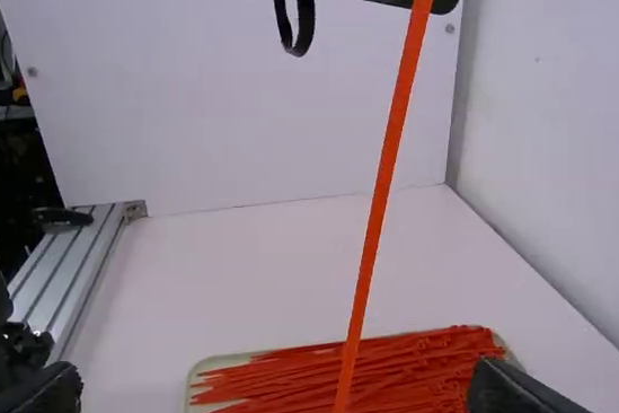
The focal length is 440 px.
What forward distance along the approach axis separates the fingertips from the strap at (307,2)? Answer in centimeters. About 15.6 centimeters, forward only.
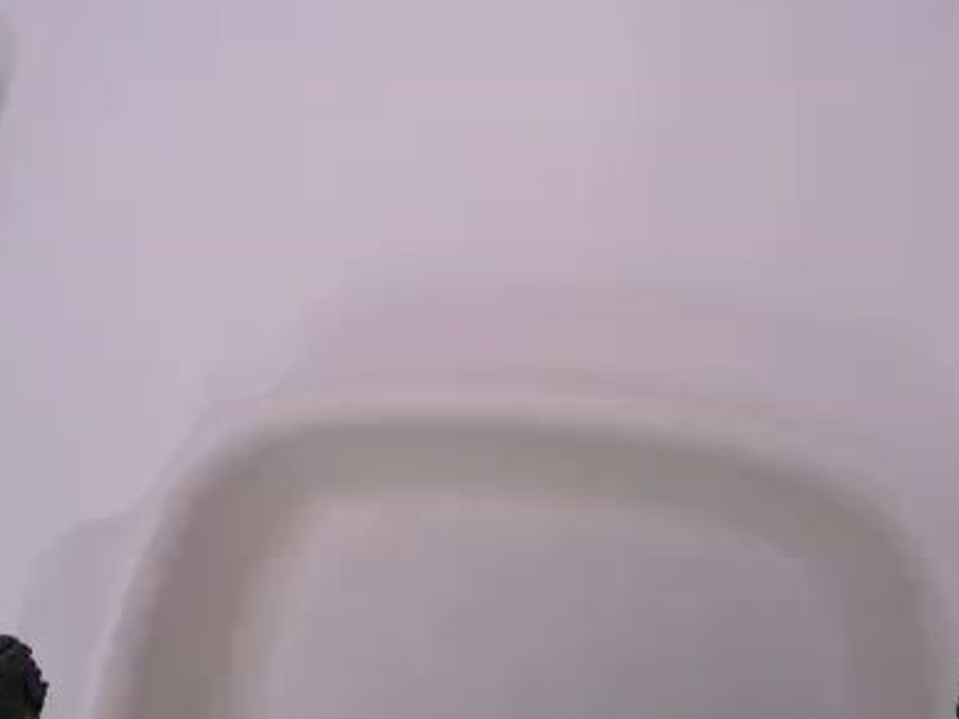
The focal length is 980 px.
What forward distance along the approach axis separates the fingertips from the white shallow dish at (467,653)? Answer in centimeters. About 11.6 centimeters, forward only.
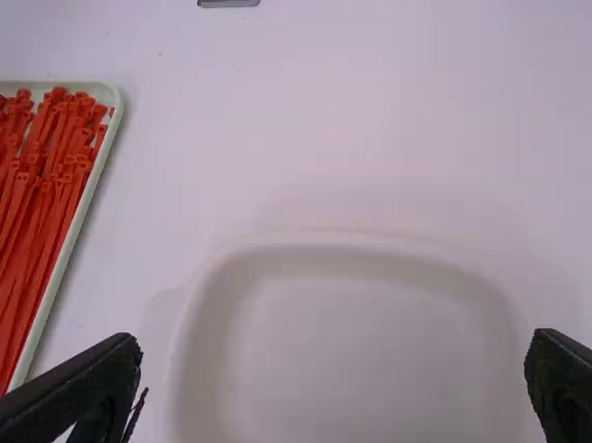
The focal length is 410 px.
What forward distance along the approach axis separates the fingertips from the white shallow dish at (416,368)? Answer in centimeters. About 9.9 centimeters, forward only.
